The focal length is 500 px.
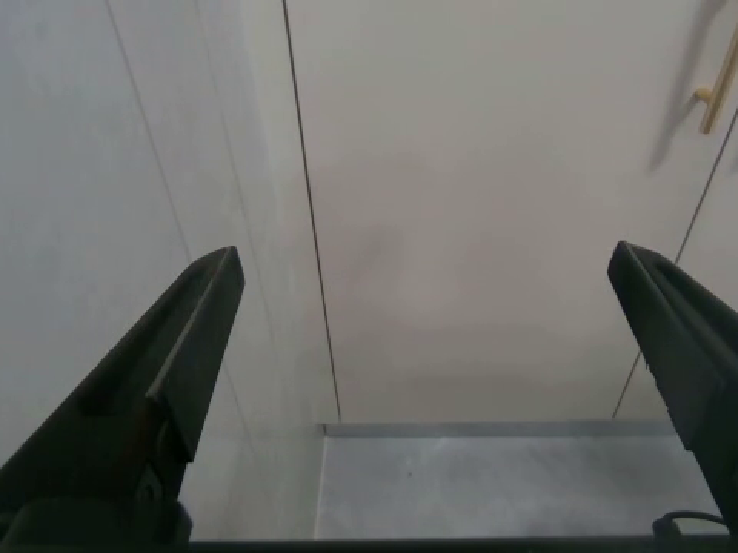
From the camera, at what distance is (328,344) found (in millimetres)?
620

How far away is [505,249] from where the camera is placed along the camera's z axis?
52.5cm

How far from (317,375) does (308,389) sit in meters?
0.022

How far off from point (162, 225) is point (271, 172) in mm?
237

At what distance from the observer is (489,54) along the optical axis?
0.400 metres

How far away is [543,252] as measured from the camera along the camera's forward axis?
52.6 cm

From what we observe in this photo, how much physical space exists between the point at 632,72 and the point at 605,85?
0.023 m

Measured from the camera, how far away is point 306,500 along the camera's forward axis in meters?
0.643

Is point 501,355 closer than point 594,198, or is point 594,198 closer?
point 594,198

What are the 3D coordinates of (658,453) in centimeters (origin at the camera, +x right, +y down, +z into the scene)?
(45.3, 27.7, 75.0)

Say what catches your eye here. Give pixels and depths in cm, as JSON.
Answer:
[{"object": "gold handles", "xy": [724, 69], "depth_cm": 39.1}]

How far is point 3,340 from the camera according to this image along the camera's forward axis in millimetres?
152

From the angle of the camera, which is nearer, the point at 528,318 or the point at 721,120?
the point at 721,120

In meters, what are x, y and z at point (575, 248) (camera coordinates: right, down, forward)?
(0.220, -0.030, 0.522)

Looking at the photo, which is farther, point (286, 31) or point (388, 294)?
point (388, 294)

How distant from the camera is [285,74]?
0.410 metres

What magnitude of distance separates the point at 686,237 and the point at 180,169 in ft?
1.632

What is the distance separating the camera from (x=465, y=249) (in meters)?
0.525
